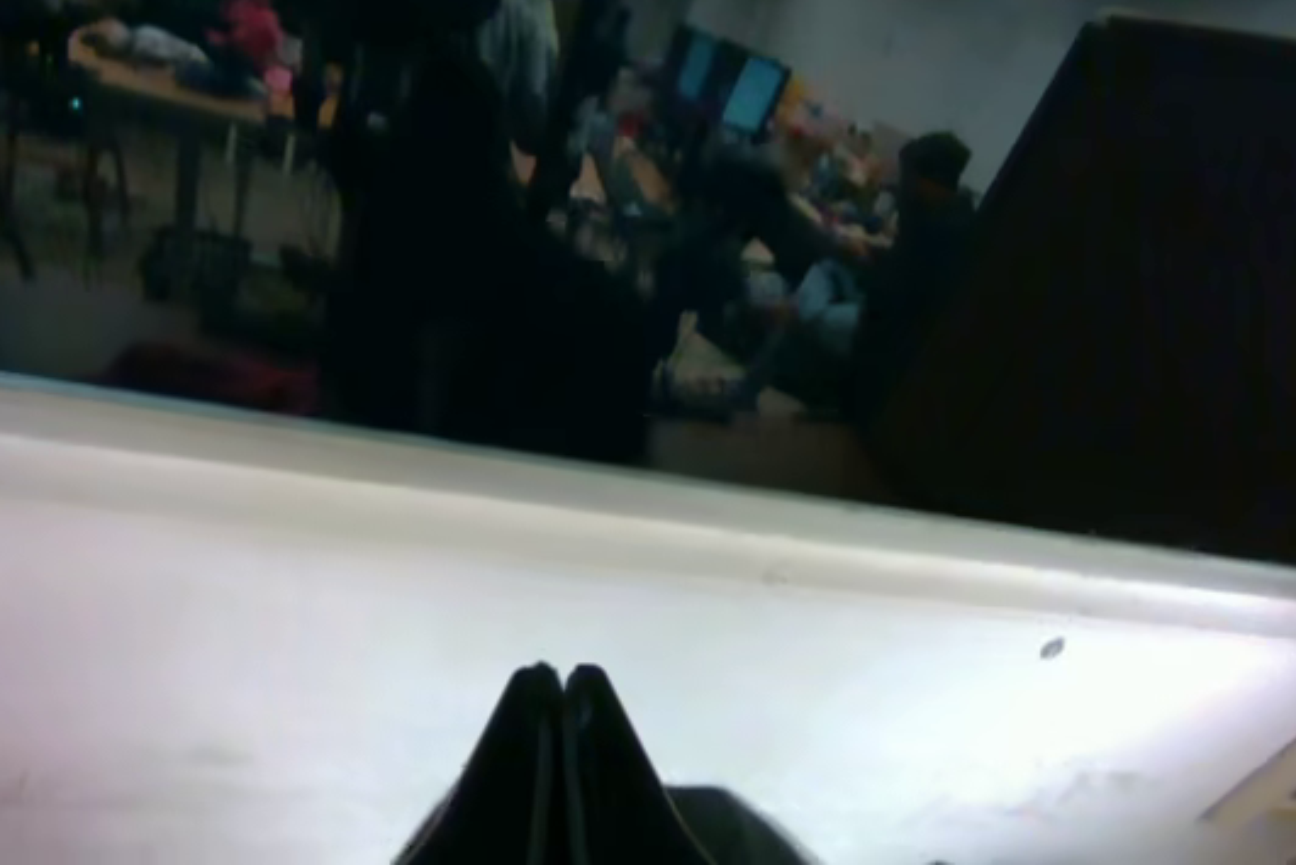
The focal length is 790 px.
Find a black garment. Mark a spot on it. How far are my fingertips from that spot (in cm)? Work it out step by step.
Where the fingertips would meet: at (560, 708), depth ≈ 9.5 cm
Black garment: at (914, 281), depth ≈ 42.4 cm
Ahead = object depth − fingertip depth = 42.4 − 9.5 = 32.9 cm
Right of the fingertips ≈ 18.8 cm
Down from the fingertips ≈ -11.3 cm
Straight-line distance = √(ahead² + right² + down²) = √(32.9² + 18.8² + (-11.3)²) = 39.5 cm
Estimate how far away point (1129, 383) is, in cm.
48.4
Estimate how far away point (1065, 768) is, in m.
0.637
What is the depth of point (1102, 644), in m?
0.543
